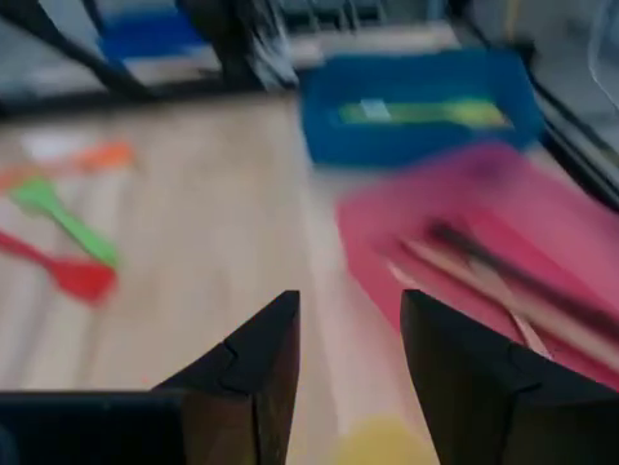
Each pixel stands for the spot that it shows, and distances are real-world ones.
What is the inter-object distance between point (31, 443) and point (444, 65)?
0.60 m

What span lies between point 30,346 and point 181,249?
0.487 ft

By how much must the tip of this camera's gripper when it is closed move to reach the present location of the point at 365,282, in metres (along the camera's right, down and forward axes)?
(0.039, 0.024, 0.259)

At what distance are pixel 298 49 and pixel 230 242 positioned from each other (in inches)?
16.94

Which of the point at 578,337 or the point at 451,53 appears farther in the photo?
the point at 451,53

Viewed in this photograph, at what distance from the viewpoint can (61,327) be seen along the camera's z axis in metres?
0.35

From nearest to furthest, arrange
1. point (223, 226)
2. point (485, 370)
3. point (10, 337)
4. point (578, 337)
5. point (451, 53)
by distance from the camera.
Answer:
point (485, 370)
point (578, 337)
point (10, 337)
point (223, 226)
point (451, 53)

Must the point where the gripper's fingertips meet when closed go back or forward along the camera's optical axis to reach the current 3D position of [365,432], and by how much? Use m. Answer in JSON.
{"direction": "forward", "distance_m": 0.174}

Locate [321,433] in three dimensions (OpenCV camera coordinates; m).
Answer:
(0.008, 0.137, 0.284)

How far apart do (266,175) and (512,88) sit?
1.063 feet

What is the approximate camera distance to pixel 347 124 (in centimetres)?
43.5

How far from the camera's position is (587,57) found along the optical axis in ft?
8.16

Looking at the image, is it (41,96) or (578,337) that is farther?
(41,96)

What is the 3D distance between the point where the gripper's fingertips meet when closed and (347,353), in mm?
230

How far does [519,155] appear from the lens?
380mm

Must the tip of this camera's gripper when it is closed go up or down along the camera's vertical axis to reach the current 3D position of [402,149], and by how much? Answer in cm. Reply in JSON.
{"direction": "up", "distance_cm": 10.8}

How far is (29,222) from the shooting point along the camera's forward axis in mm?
452

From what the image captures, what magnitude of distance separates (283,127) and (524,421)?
0.54 m

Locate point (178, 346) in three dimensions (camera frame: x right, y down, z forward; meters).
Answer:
(-0.106, 0.092, 0.336)

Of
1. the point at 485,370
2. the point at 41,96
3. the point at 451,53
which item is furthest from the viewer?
the point at 41,96

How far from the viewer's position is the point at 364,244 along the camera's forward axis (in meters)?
0.39

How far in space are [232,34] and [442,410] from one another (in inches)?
23.01

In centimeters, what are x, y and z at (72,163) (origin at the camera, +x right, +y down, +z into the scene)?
(-30.1, -8.8, 52.8)

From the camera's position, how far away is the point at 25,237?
43.6cm

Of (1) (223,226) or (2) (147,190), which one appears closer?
(1) (223,226)

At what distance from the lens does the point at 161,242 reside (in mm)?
422

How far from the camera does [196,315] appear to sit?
1.170ft
